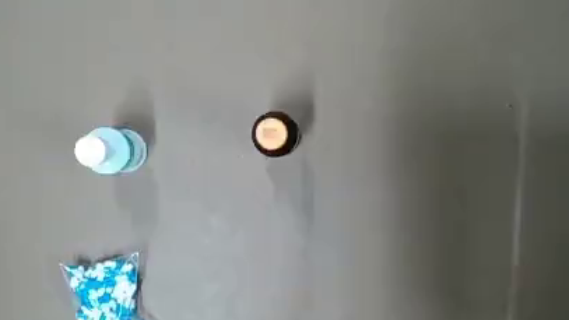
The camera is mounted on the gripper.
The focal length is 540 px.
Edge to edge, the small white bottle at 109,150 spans 1.8 in.
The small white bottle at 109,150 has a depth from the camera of 20.3 in.
